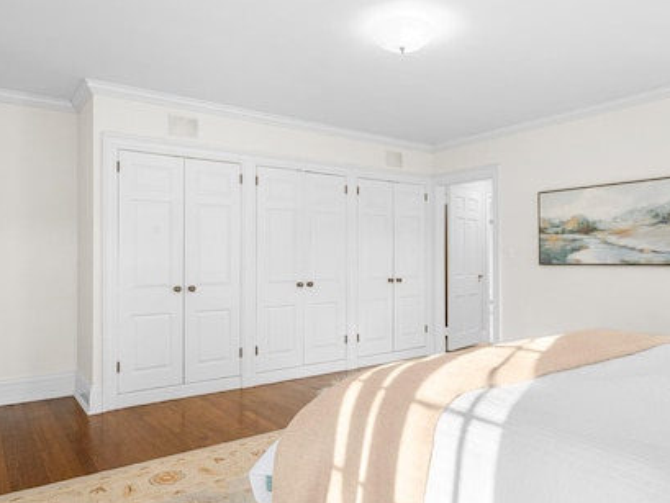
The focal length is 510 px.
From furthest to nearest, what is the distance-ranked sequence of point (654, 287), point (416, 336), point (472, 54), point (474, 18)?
point (416, 336), point (654, 287), point (472, 54), point (474, 18)

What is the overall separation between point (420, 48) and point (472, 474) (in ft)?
8.47

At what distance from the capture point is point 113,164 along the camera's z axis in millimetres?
4099

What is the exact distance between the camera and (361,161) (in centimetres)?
552

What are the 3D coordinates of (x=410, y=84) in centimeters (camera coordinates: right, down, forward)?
(59, -129, 394)

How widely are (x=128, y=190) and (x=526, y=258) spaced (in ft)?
12.0

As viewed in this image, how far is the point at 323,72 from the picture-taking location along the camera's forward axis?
12.2ft

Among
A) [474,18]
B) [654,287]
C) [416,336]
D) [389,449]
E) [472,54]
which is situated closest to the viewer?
[389,449]

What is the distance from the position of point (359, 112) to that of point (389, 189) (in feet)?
4.06

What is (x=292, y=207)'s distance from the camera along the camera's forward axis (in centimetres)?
502

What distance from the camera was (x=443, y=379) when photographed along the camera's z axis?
170 centimetres

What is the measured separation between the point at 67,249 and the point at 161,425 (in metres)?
1.87

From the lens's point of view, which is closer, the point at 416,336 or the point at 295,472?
the point at 295,472

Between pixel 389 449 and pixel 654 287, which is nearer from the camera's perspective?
pixel 389 449

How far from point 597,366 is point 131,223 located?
351 cm

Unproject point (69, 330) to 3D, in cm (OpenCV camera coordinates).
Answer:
(-230, 68, 458)

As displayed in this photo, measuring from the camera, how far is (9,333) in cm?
434

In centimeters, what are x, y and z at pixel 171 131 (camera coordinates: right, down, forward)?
(-137, -100, 437)

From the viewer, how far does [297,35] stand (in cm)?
310

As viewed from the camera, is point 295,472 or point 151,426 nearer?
point 295,472

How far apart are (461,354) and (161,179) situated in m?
3.14

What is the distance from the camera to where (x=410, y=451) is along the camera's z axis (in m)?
1.52

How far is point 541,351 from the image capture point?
7.05 ft
